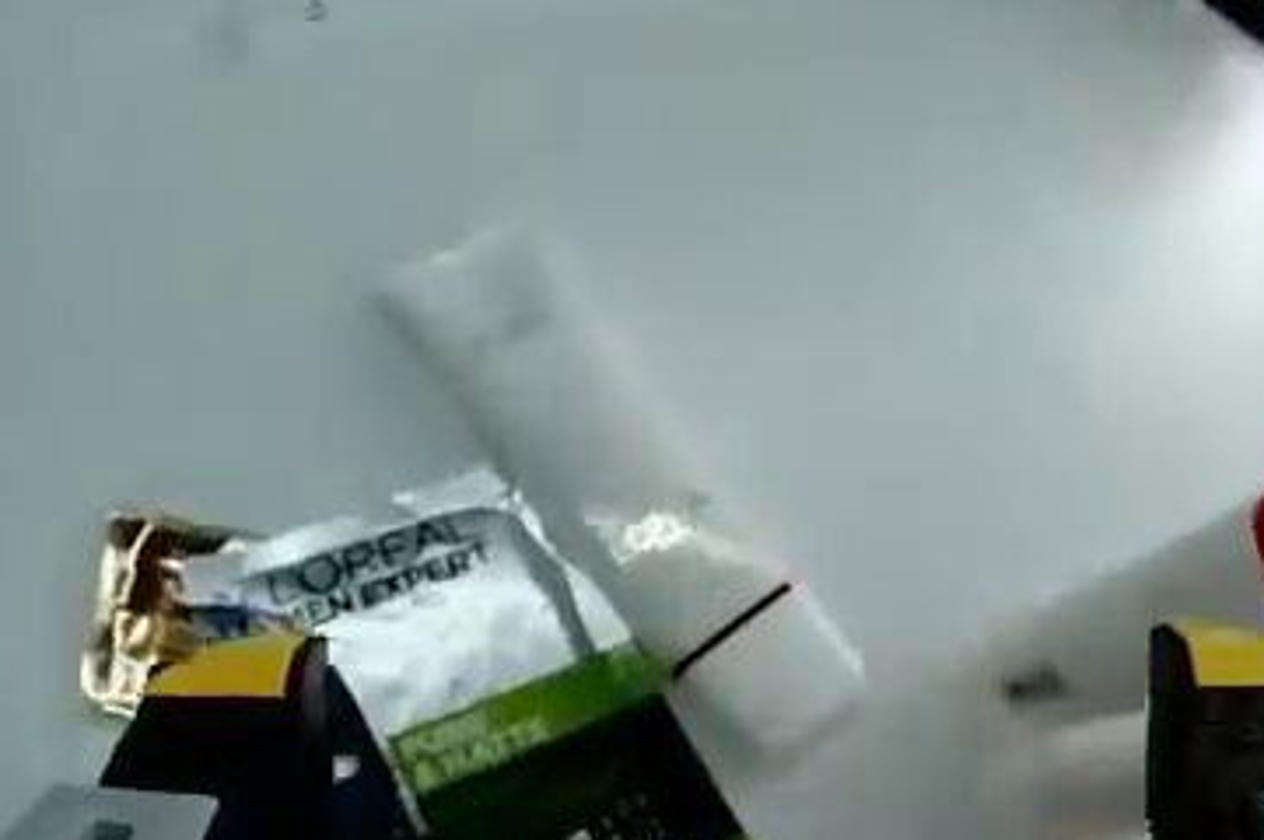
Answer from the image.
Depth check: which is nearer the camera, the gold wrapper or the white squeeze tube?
The gold wrapper.
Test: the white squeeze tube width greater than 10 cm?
No.
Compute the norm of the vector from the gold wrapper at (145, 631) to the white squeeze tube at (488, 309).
15.5 cm.
